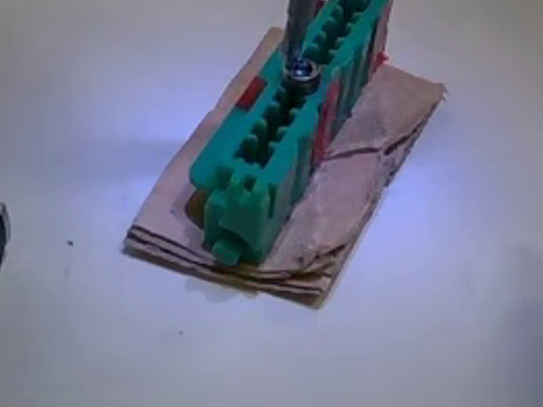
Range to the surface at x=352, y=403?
9.7 centimeters
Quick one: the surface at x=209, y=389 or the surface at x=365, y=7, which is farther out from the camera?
The surface at x=365, y=7
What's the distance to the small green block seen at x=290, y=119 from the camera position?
10.7 centimeters
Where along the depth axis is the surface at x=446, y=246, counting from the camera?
11.3 centimeters
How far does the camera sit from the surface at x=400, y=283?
10.9 centimeters
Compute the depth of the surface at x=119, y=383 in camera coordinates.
9.5 centimeters
